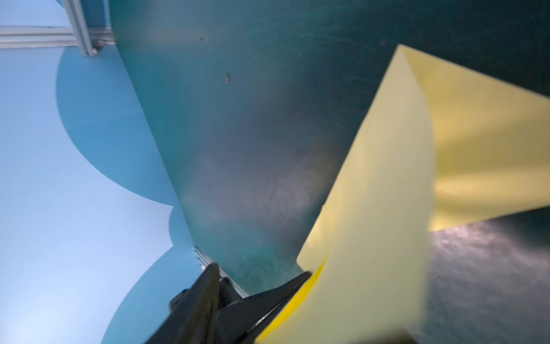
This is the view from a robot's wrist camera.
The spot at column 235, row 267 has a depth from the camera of 41.6 cm.
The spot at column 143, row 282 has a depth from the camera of 67.7 cm.
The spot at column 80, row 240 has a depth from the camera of 58.7 cm.
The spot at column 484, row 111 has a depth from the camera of 7.5 cm.
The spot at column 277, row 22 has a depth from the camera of 12.7 cm.
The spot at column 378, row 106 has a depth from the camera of 10.1 cm.
